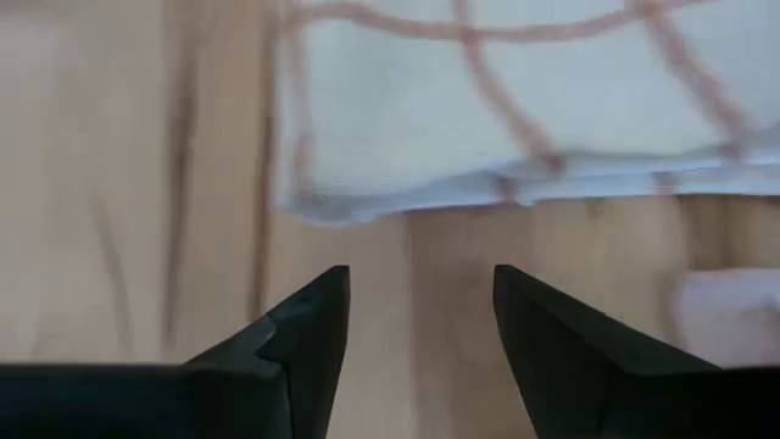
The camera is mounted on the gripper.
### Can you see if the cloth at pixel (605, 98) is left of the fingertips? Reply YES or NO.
NO.

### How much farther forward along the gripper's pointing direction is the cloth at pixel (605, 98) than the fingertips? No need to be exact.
About 4 centimeters.

